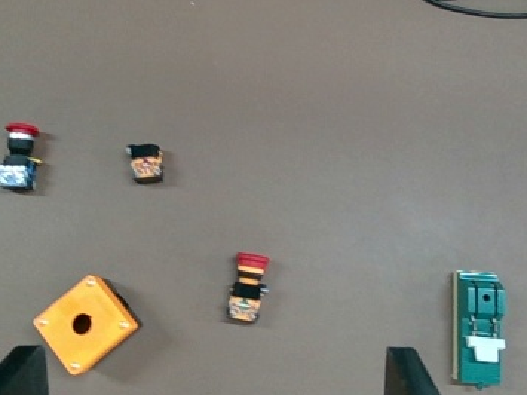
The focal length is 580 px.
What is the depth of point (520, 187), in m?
0.694
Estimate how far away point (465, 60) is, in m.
0.736
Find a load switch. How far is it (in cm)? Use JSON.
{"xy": [481, 327], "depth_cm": 62.0}
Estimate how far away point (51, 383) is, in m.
0.648
